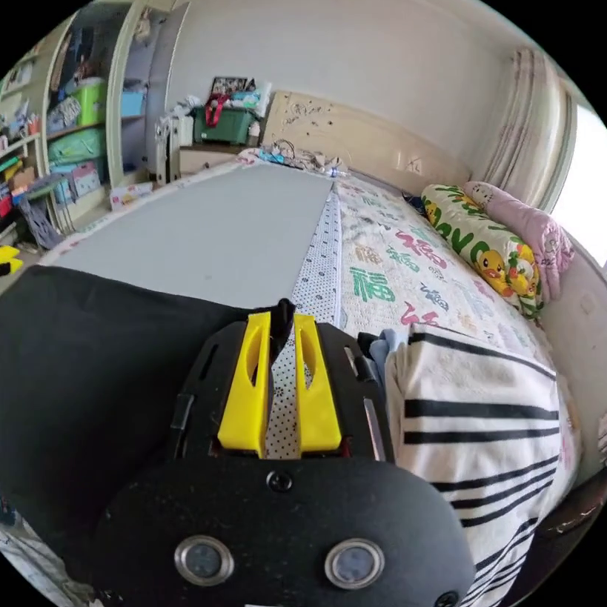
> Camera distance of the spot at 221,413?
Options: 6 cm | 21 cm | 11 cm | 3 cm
6 cm
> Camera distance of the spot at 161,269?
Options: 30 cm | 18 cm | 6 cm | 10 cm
30 cm
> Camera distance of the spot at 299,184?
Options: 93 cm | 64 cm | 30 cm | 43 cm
93 cm
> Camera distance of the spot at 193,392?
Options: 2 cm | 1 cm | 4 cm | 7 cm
7 cm
